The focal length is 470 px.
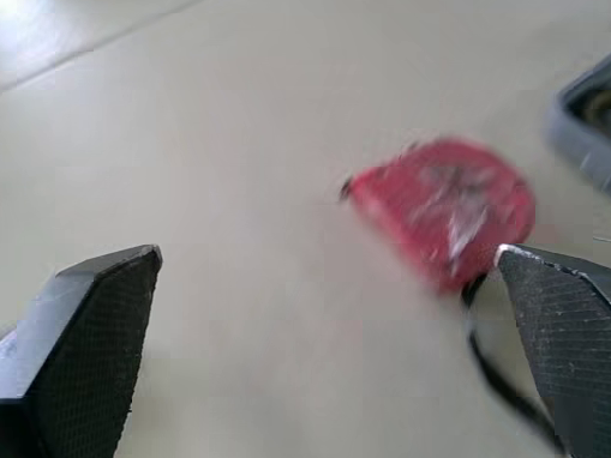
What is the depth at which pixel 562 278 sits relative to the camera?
0.271 feet

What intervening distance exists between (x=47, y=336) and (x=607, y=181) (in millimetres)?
203

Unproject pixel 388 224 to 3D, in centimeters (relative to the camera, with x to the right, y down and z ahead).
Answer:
(3.0, -0.2, 17.8)

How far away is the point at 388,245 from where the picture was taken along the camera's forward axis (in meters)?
0.185

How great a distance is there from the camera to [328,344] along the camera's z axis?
0.165 m

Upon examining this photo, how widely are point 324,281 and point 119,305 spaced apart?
0.350ft

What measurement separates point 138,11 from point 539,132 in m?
0.228

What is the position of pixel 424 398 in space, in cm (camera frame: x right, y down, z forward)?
(3.8, 5.5, 15.5)

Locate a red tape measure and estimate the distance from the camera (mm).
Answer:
(449, 209), 173 mm

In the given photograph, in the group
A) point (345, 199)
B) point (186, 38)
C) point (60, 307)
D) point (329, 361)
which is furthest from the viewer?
point (186, 38)

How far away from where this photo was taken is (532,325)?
0.092 m

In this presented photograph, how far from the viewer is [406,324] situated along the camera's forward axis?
168mm

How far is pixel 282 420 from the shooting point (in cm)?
15.1

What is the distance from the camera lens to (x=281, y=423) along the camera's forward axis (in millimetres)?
150

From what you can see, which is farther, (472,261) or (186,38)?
(186,38)

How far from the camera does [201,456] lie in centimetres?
14.3

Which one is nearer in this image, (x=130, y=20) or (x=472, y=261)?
(x=472, y=261)

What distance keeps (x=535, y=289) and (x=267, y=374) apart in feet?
0.314
